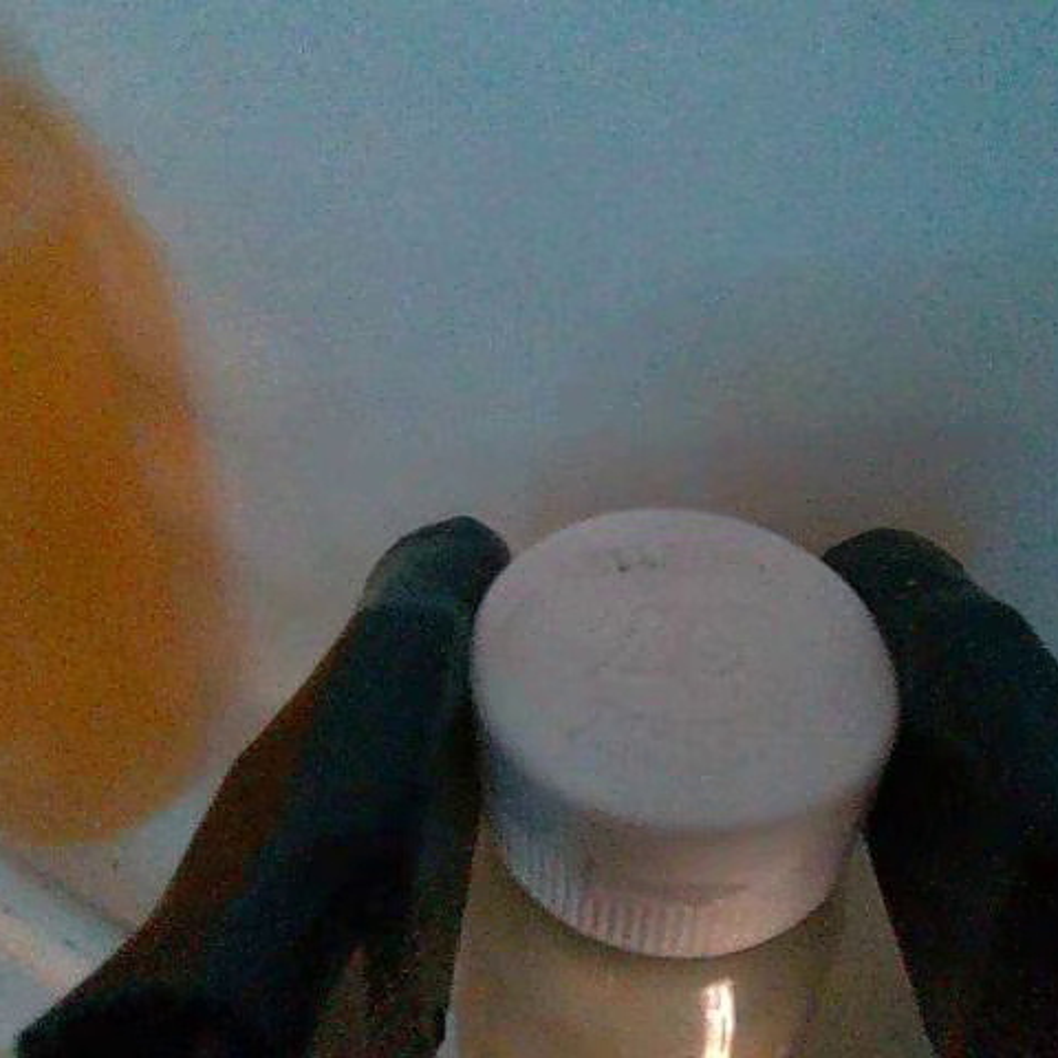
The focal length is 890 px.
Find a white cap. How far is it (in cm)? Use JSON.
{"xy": [671, 664], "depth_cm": 7.2}
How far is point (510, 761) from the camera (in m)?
0.068
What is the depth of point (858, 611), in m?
0.077
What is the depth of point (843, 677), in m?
0.072
